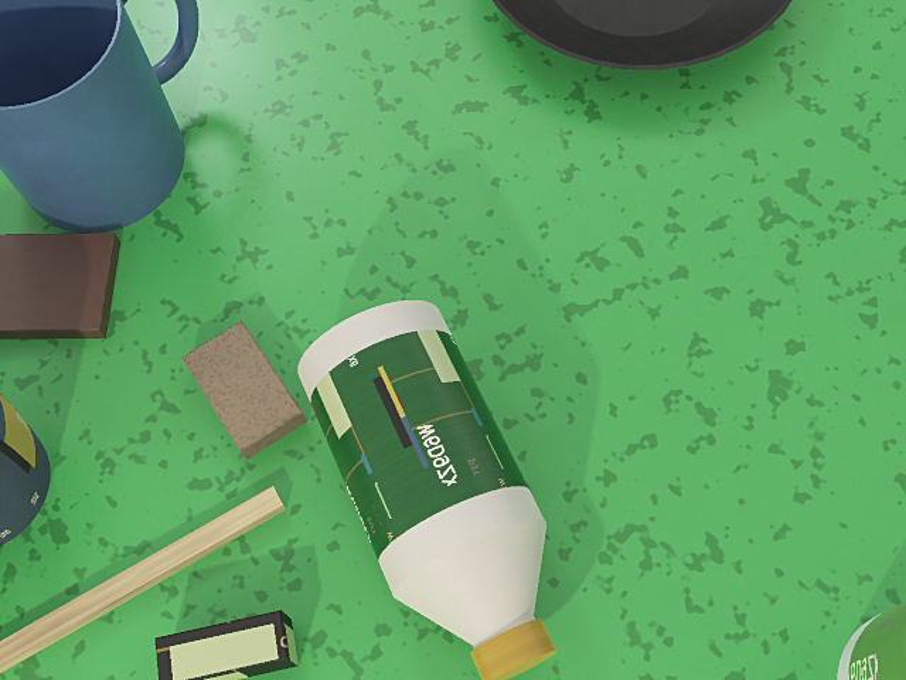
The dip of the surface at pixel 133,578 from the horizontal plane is 1°.
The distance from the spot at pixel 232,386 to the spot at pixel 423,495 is 4.8 in.
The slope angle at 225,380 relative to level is 0°.
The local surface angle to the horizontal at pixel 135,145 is 90°.
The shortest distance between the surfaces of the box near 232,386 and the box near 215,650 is 2.9 in.
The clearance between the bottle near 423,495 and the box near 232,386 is 0.4 in.
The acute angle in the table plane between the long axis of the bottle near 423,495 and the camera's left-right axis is 65°.
